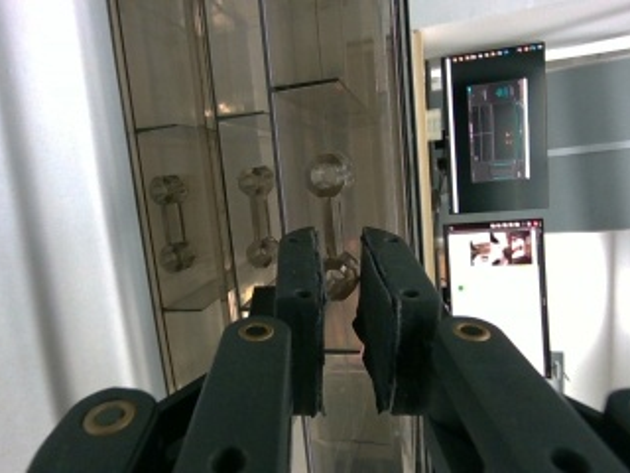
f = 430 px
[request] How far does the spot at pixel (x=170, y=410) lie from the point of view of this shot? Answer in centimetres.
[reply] Approx. 6.3 cm
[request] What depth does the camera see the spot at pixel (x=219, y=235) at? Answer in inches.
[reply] Approx. 6.2 in
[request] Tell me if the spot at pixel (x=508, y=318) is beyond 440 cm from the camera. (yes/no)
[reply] No
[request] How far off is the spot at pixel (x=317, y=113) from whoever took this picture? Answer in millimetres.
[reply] Approx. 121 mm
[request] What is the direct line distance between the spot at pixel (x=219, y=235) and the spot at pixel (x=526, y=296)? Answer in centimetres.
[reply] Approx. 186.1 cm
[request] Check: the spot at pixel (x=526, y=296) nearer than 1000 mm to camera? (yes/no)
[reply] No
